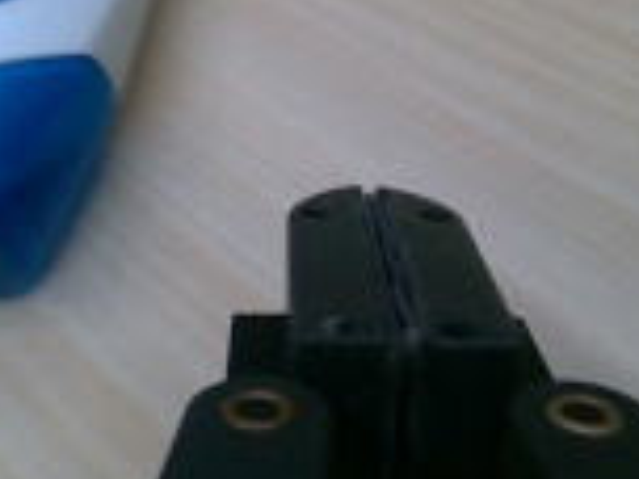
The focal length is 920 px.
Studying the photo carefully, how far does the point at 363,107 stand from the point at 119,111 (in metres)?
0.050

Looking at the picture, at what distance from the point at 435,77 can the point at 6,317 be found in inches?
3.72

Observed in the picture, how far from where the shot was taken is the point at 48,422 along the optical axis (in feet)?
0.513

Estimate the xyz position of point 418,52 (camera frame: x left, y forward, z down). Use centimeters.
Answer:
(-2.0, 18.6, -3.8)

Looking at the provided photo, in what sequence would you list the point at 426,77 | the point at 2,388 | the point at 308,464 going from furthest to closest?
the point at 426,77
the point at 2,388
the point at 308,464

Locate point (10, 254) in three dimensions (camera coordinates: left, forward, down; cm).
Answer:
(5.3, 15.5, 0.2)

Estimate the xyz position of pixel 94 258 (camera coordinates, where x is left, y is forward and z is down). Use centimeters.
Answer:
(4.2, 17.1, 0.3)

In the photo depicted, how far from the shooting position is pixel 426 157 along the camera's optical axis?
174 mm

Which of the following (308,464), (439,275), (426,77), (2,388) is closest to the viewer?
(308,464)

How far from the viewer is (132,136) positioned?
0.601 feet

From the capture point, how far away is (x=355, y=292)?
0.083 meters

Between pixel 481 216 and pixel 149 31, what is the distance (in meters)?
0.084

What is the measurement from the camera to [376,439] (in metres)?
0.078

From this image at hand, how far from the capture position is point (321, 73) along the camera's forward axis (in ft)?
0.611

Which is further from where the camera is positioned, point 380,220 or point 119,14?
point 119,14

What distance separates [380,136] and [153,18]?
0.197ft

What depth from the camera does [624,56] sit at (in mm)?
180

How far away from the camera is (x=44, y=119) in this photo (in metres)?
0.156

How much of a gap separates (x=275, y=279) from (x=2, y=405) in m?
0.053

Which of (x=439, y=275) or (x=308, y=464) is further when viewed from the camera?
(x=439, y=275)

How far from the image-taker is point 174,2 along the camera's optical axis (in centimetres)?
20.0

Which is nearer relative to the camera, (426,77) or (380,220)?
(380,220)
